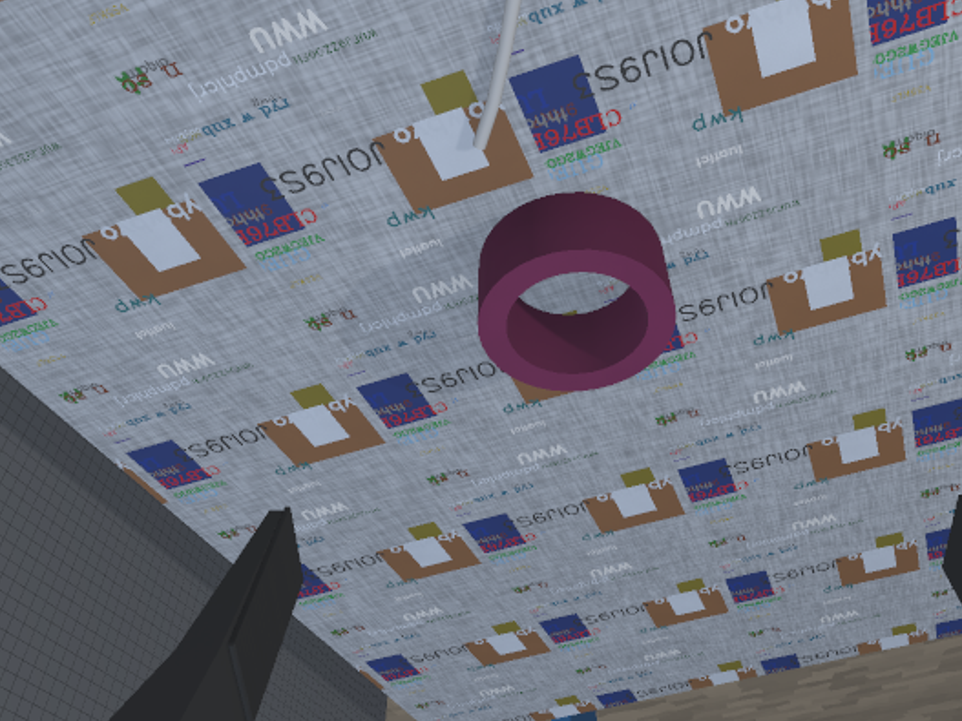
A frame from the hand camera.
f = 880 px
Right now, the roll of tape at pixel (586, 336) is 370 mm from the gripper tips.
In the wrist camera image, pointing straight at the surface at (17, 53) requires the gripper to move up.
To be level with the surface at (767, 92), the gripper must still advance 320 mm.
From the hand's current position, the surface at (532, 260) is to the left.
